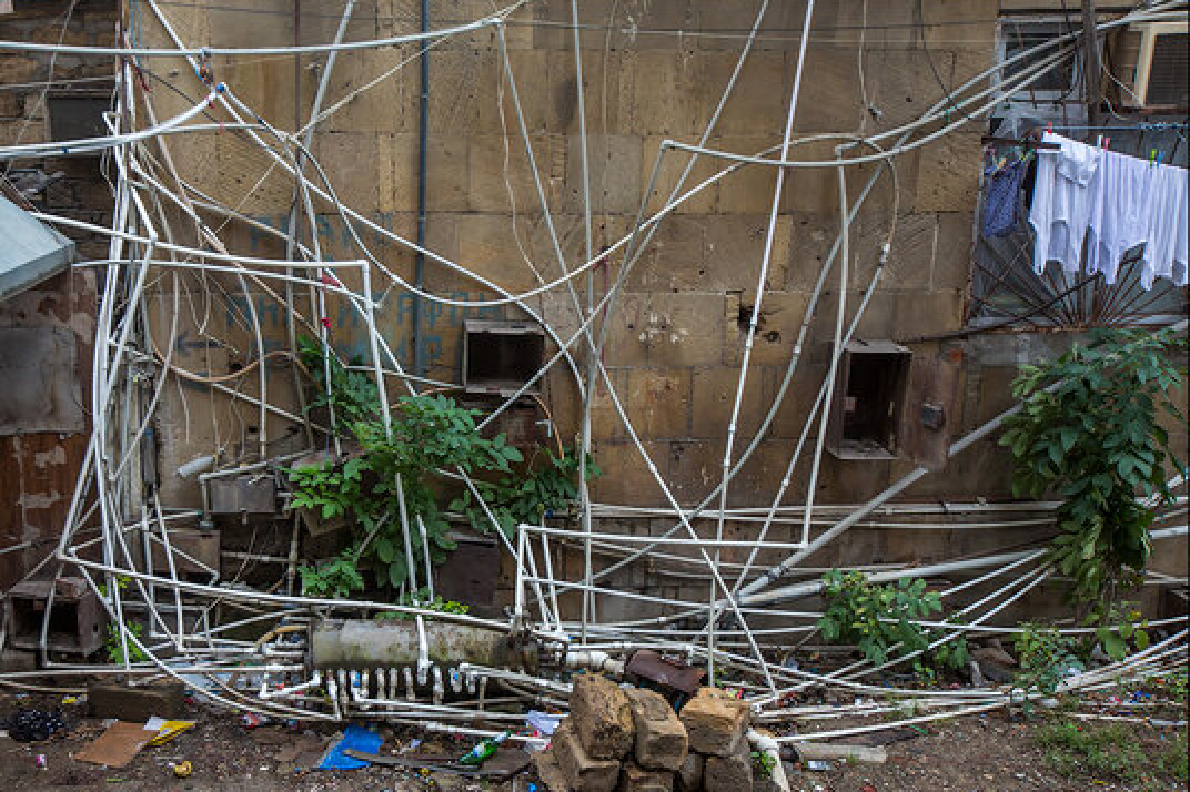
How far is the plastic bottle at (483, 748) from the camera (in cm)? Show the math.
Edges: (464, 766), (506, 732)
Physical size ≈ 27.7 cm
Apparent size = √((506 − 464)² + (766 − 732)²) = 54 px
Focal length ≈ 1030 px
Distance = focal length × physical size ÷ apparent size = 1030 × 27.7 ÷ 54 = 528.4 cm
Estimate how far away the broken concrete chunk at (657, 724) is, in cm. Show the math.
Edges: (654, 691), (663, 771)
Physical size ≈ 37.0 cm
Apparent size = √((663 − 654)² + (771 − 691)²) = 81 px
Distance = focal length × physical size ÷ apparent size = 1030 × 37.0 ÷ 81 = 470.5 cm
